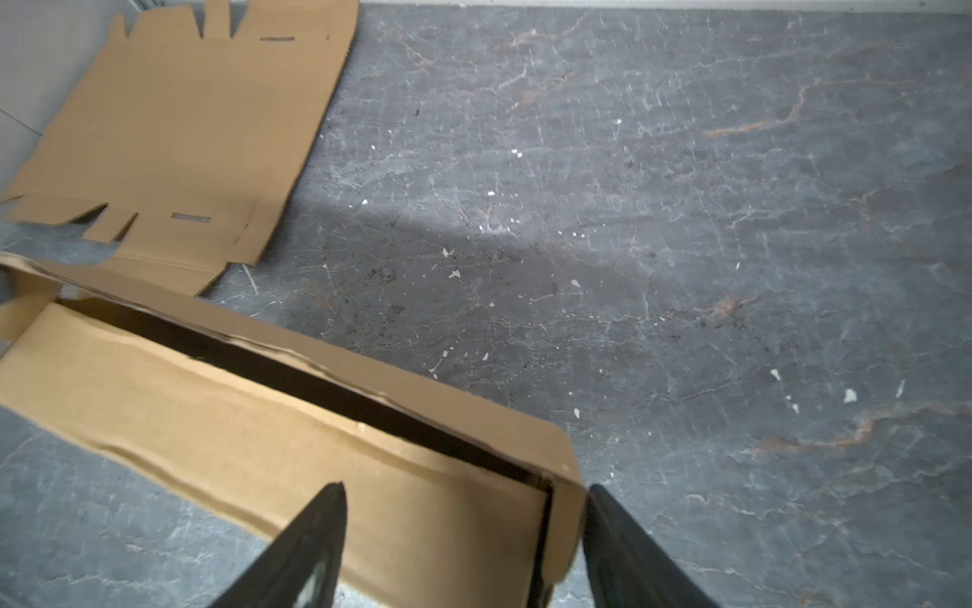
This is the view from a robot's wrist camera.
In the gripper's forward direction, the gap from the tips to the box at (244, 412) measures 0.045 metres.
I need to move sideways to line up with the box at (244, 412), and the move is 0.087 metres to the left.
